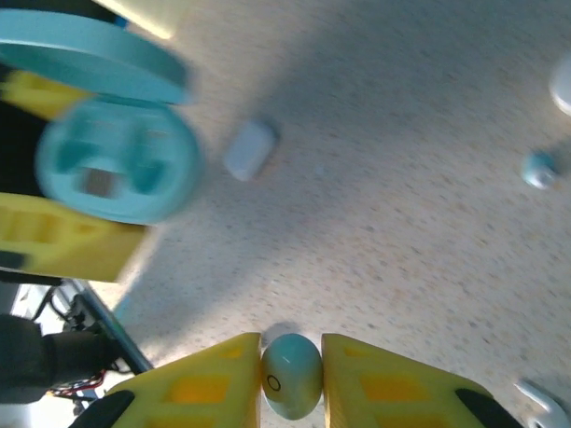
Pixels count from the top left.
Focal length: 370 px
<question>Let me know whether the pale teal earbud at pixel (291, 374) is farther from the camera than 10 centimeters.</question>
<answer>No</answer>
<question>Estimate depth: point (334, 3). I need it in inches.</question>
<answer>13.5 inches</answer>
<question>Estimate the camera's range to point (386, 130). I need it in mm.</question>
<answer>293 millimeters</answer>
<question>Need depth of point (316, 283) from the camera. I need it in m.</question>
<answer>0.310 meters</answer>
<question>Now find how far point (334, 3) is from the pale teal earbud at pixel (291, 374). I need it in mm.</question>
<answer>354 millimeters</answer>
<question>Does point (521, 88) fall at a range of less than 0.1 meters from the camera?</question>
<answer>No</answer>
